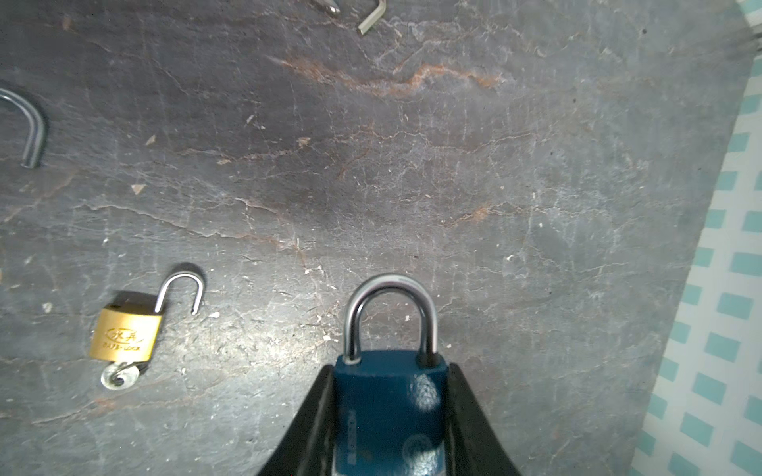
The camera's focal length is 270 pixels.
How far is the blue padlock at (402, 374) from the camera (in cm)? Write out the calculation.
True size ≈ 3.4 cm
Edge pixels: (334, 374), (446, 375)
Size in the image = √((446 − 334)² + (375 − 374)²) = 112 px
Depth = focal length × true size / size in the image = 270 × 3.4 / 112 = 8.2 cm
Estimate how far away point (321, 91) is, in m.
0.168
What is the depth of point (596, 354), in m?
0.331
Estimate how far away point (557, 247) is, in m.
0.276
